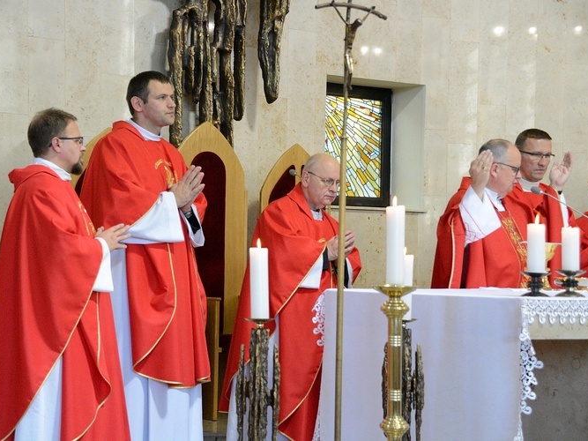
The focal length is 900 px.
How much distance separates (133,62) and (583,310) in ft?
12.9

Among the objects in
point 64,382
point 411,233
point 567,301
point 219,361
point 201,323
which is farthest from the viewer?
point 411,233

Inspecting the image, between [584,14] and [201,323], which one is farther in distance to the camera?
[584,14]

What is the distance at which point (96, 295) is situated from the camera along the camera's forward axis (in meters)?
4.28

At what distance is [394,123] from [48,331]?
4.59 metres

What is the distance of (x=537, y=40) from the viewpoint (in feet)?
26.6

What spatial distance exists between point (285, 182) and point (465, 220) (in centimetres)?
177

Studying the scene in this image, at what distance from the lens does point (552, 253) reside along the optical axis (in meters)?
4.09

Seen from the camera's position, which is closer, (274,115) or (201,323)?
(201,323)

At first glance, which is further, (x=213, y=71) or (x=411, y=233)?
(x=411, y=233)

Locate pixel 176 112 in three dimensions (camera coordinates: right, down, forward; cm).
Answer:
(-80, -74, 611)

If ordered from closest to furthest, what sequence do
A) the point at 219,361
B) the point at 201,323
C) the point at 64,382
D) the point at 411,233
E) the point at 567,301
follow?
the point at 567,301, the point at 64,382, the point at 201,323, the point at 219,361, the point at 411,233

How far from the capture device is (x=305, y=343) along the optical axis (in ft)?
17.2

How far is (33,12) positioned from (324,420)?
134 inches

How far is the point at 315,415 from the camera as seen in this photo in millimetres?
5272

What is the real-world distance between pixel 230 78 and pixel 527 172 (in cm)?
218

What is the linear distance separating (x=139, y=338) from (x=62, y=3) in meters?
2.60

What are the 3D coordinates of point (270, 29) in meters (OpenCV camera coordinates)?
(-0.17, -1.40, 6.57)

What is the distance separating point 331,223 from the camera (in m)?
5.74

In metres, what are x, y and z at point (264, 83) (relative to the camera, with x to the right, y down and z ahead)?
(-0.21, -1.00, 6.58)

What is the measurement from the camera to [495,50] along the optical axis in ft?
26.1

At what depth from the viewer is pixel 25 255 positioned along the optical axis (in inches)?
164

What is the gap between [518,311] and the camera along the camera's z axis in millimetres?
3416
